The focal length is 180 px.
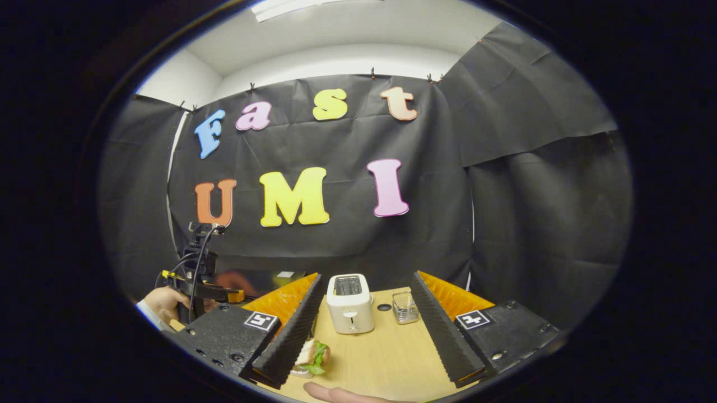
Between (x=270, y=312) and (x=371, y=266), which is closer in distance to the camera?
(x=270, y=312)

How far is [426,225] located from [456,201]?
0.209m

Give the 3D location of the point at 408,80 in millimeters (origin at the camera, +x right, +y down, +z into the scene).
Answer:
(317, -939, 879)

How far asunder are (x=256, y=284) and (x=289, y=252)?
358mm

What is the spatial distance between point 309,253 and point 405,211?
50.9cm

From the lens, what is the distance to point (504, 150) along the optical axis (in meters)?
0.518

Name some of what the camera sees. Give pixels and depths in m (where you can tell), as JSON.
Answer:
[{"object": "small glass container", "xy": [405, 308]}, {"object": "white toaster", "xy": [349, 303], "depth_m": 0.419}, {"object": "small plate", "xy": [300, 373]}]

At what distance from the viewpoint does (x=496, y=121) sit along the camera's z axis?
513 millimetres

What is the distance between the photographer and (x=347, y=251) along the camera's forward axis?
2.666ft

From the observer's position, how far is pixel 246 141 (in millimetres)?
798

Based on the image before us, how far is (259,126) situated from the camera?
31.92 inches

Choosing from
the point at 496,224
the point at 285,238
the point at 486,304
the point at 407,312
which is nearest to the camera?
the point at 486,304

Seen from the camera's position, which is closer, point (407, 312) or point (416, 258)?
point (407, 312)

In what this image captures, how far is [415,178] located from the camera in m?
0.836

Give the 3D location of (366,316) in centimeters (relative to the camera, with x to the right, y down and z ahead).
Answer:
(1.7, 36.1, 42.3)

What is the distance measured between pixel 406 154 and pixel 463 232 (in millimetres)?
539

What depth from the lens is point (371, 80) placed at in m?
0.879

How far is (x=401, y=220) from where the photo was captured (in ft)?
2.714
